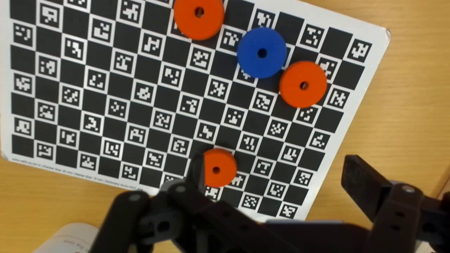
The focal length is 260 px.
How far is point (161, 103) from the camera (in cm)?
22.1
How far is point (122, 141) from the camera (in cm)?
23.4
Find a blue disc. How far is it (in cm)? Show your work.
Location: (260, 40)
Edges: (242, 70), (280, 35)
Size in the image = √((280 − 242)² + (70 − 35)²) = 52 px
Real size ≈ 3.8 cm
Distance from the camera = focal length × real size / size in the image = 260 × 3.8 / 52 = 19.0 cm
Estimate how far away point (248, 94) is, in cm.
21.7
